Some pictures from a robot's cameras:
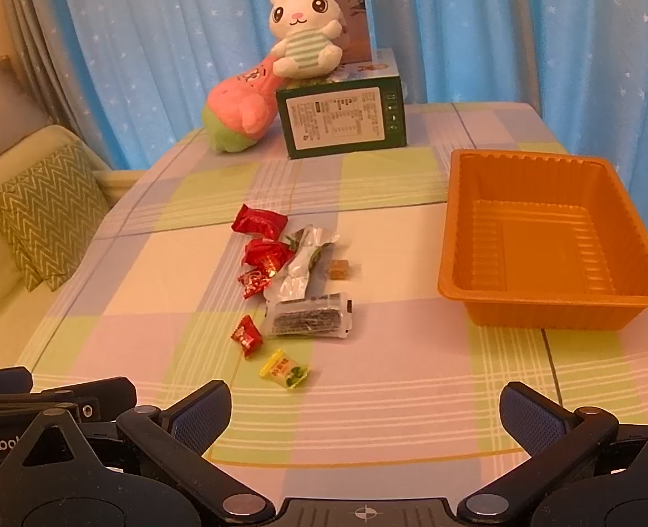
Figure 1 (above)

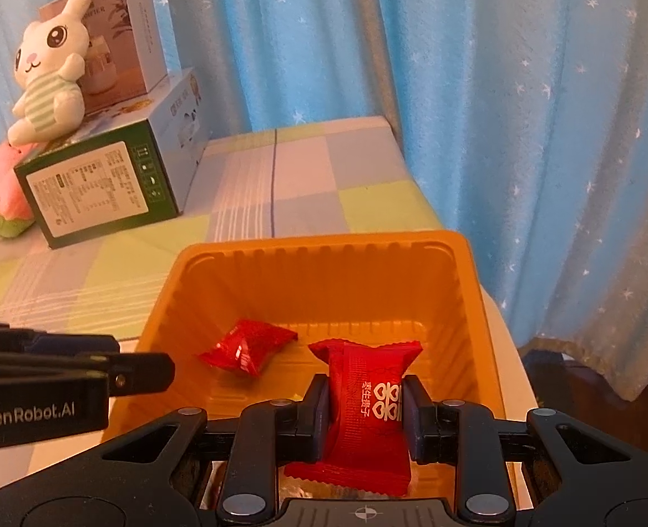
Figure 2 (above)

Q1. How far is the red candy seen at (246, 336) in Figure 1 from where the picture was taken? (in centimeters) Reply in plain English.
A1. 38.9 cm from the camera.

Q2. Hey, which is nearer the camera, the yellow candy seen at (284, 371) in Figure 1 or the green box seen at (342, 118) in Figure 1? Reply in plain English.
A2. It looks like the yellow candy is nearer.

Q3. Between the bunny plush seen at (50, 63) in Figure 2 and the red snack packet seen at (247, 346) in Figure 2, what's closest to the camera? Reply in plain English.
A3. Looks like the red snack packet.

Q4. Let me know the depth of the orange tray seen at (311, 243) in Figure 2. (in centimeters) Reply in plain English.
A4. Somewhere near 29.5 cm.

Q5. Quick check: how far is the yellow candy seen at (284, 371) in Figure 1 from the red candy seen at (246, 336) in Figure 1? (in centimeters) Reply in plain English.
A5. Close to 5.7 cm.

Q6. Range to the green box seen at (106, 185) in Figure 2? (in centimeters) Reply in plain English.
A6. Roughly 43.3 cm from the viewpoint.

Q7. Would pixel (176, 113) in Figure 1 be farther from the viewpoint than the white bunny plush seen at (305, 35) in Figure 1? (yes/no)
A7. yes

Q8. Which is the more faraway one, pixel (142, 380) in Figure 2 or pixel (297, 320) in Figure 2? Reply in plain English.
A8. Pixel (297, 320) in Figure 2.

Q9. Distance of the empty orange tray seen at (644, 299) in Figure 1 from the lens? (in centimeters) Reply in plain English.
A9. About 26.4 cm.

